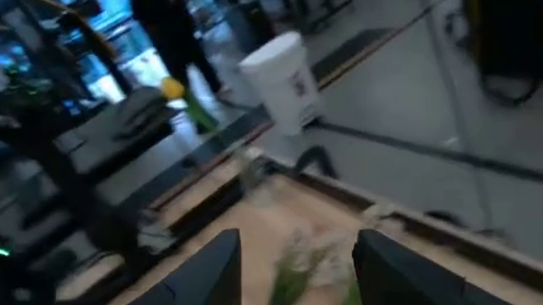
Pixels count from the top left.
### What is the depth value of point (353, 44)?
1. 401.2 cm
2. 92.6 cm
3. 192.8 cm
1. 401.2 cm

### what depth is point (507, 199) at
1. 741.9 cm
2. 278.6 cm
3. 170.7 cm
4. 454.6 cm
3. 170.7 cm

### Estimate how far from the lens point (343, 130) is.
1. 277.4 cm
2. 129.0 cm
1. 277.4 cm

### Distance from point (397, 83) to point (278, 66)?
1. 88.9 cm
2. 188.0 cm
1. 88.9 cm

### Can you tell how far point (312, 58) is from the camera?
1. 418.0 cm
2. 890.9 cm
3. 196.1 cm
1. 418.0 cm

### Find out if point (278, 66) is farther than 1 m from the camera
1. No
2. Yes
2. Yes

